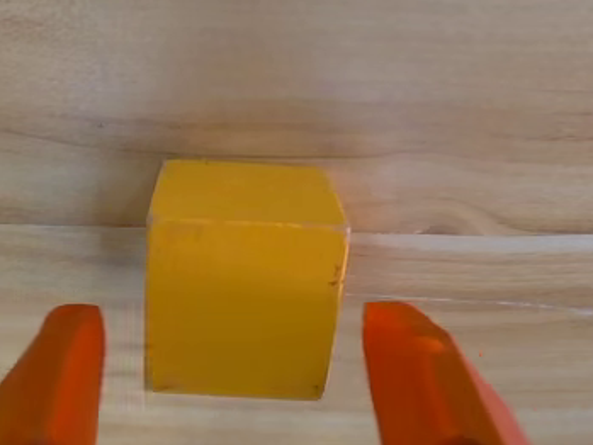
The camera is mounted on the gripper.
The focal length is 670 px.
Does the yellow cube measure less than 2.8 inches from side to side?
(A) No
(B) Yes
Answer:
(B)
Report the depth value at the yellow cube.
(A) 9.5 inches
(B) 4.9 inches
Answer:
(B)
